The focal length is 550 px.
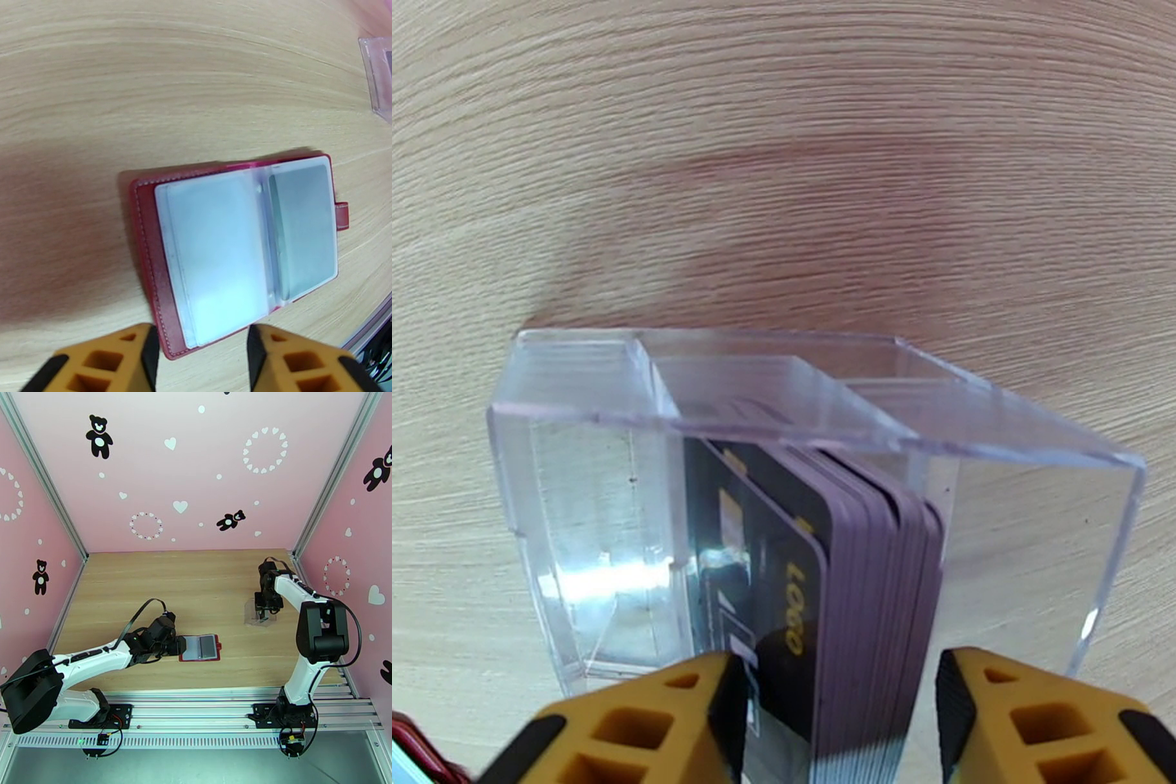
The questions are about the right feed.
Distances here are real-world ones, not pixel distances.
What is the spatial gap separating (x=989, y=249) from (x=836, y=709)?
10.1 cm

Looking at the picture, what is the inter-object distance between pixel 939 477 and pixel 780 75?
10.3 centimetres

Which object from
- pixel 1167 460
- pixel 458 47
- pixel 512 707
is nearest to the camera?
pixel 458 47

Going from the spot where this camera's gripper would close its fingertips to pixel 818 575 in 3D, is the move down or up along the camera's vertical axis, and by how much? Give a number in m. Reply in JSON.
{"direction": "up", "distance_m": 0.027}

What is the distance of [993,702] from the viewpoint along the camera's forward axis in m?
0.065

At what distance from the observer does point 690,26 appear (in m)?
0.100

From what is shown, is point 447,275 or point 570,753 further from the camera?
point 447,275

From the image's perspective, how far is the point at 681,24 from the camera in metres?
0.099

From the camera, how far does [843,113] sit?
107 millimetres

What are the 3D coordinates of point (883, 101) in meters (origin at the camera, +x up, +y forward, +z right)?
(0.065, 0.106, 0.021)

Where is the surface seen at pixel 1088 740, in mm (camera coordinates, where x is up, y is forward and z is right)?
(-46, 51, 39)

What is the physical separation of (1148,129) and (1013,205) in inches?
2.01

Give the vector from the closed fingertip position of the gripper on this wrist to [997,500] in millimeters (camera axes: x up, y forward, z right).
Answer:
(22, 47, 45)

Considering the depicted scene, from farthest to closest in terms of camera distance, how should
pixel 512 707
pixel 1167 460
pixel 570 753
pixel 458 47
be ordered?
pixel 512 707
pixel 1167 460
pixel 458 47
pixel 570 753

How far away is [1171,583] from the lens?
15.0 cm

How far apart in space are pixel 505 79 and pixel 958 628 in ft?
0.648

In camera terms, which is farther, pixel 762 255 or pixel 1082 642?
pixel 1082 642

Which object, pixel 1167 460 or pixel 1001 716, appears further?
pixel 1167 460

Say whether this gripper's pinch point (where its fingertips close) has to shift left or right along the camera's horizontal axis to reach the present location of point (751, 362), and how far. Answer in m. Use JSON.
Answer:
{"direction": "left", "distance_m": 0.018}

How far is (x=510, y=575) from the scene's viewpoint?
13.9cm

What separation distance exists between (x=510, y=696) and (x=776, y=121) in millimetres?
204

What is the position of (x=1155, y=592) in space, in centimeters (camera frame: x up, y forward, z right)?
(-7.2, 15.0, 13.2)

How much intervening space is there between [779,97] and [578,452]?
3.76 inches

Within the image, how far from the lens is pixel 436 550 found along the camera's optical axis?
136 millimetres

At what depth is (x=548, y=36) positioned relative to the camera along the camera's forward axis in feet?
0.321

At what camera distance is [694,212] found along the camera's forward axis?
11.3cm

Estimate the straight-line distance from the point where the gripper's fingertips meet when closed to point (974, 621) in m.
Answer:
0.077
